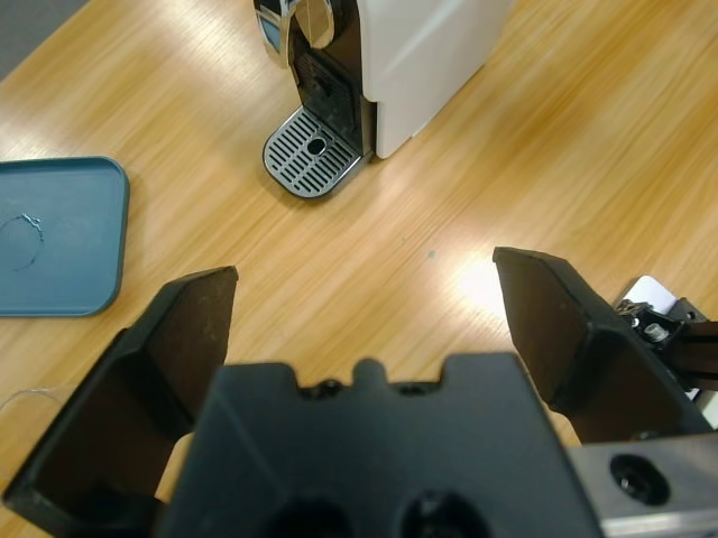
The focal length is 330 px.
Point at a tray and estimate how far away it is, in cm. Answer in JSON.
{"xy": [57, 235], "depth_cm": 34.8}
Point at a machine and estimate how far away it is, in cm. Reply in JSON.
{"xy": [381, 57], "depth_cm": 21.6}
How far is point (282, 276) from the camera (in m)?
0.342
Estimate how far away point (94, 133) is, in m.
0.366
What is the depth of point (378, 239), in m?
0.347
